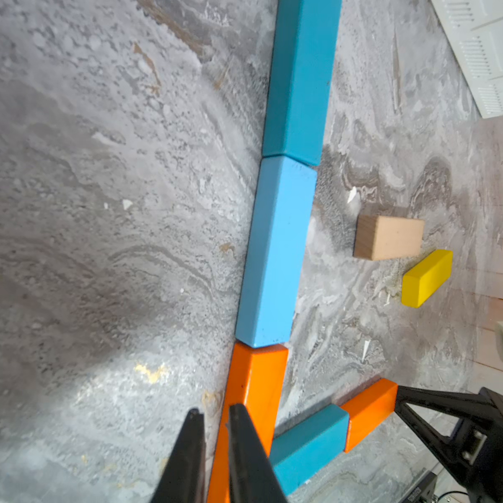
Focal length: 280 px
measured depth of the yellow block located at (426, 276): 269 millimeters.
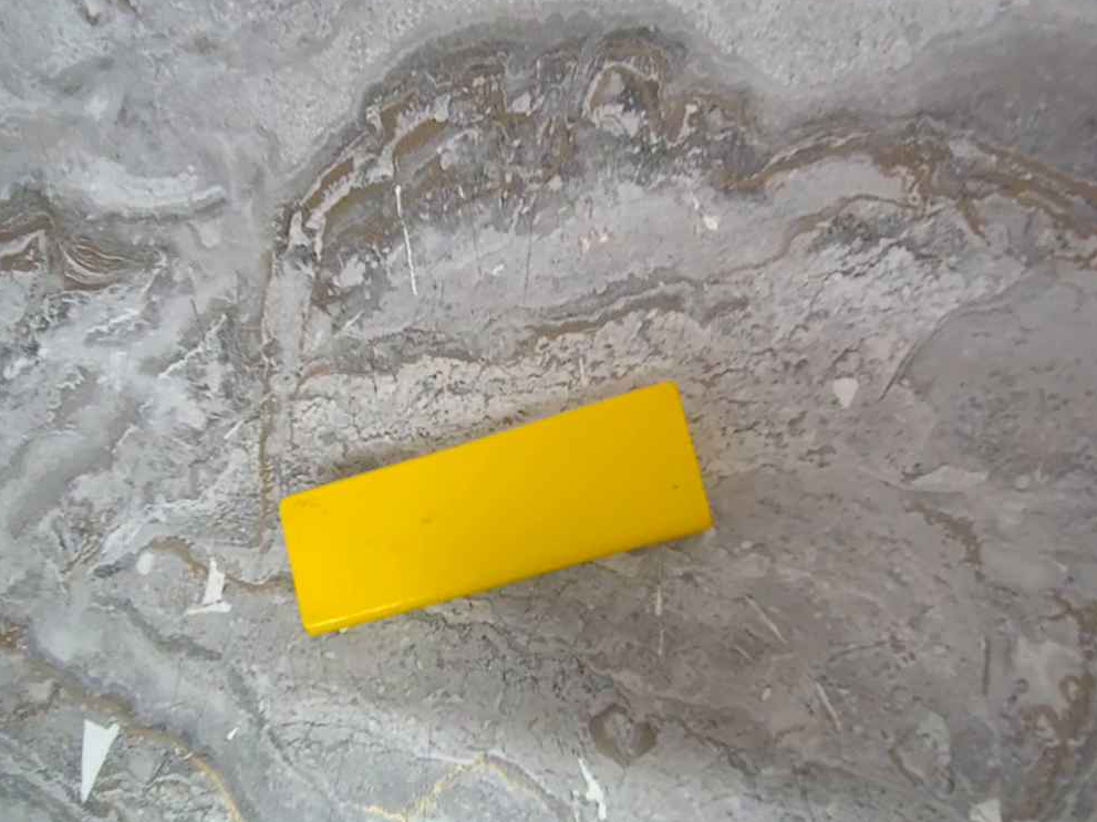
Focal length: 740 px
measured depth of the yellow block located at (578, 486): 157 millimeters.
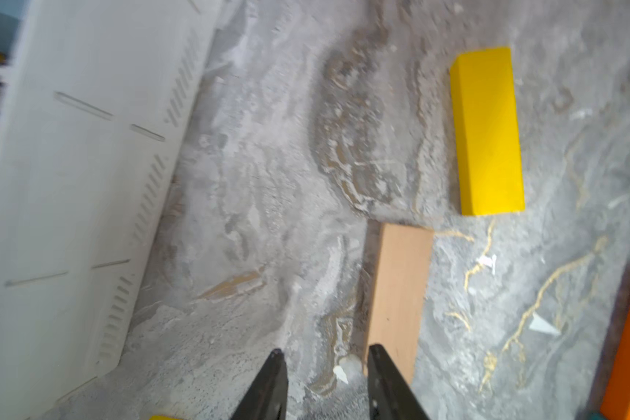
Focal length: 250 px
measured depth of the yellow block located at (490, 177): 143 millimeters.
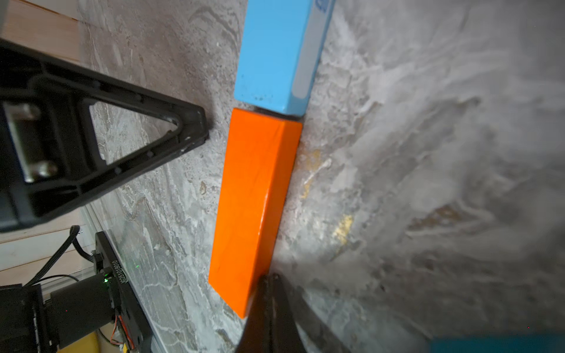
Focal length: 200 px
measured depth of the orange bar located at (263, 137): 73 millimeters.
